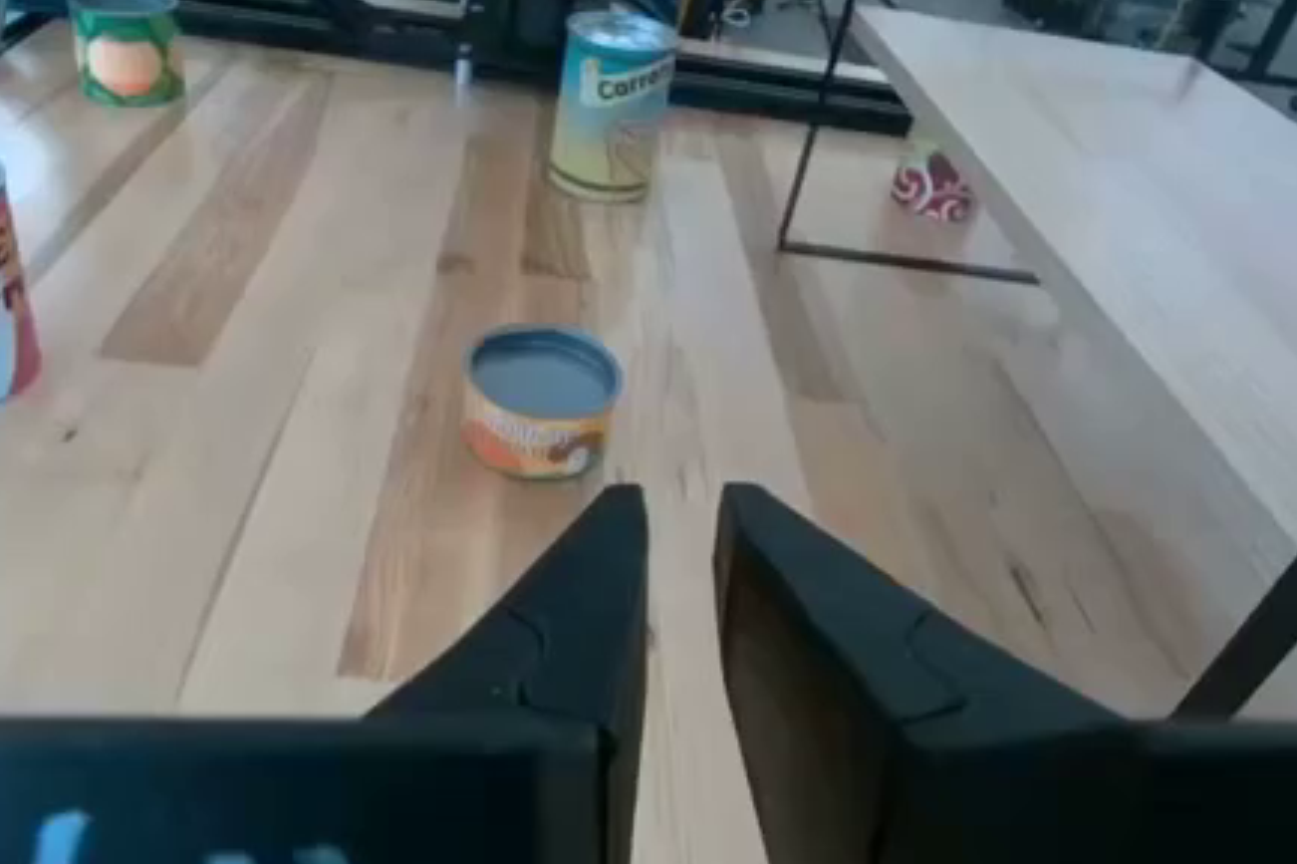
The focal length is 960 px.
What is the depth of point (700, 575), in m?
0.362
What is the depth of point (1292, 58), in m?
3.666
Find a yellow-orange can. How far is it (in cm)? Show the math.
Position in the image: (542, 372)
Opposite edges: (464, 402), (614, 402)
Apparent span = 614 - 464 = 150 px
Real span ≈ 6.0 cm
Distance from the camera = focal length * real span / apparent span = 960 * 6.0 / 150 = 38.4 cm
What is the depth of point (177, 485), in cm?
35.7
